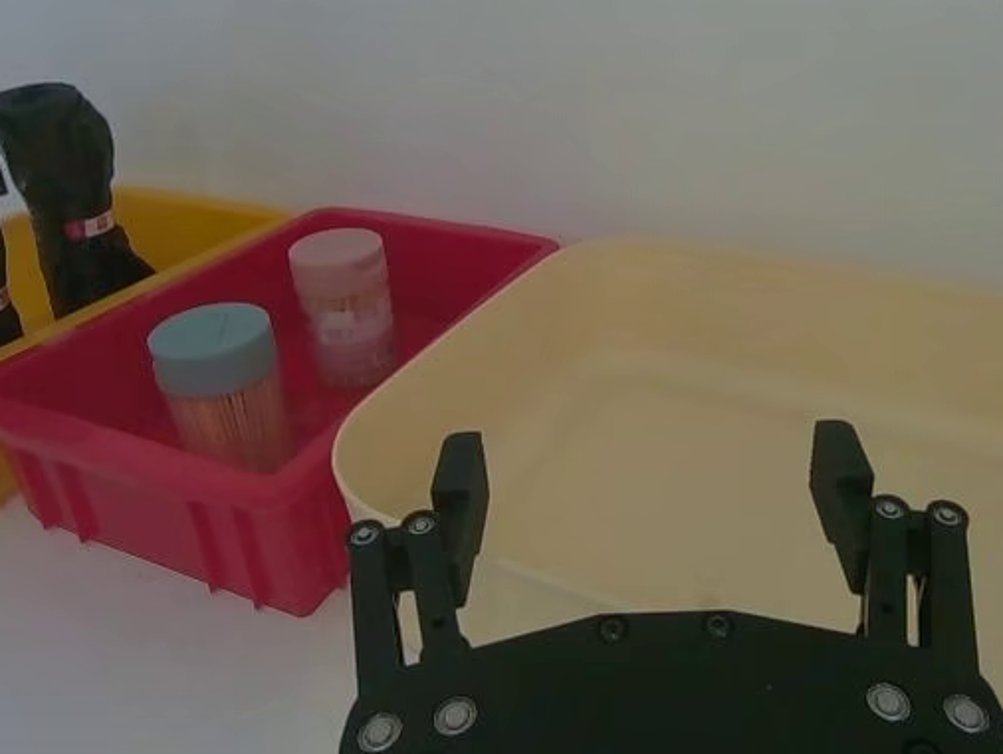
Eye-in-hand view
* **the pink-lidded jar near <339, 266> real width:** 0.044 m
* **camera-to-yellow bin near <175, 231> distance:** 0.536 m
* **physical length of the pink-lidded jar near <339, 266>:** 0.088 m
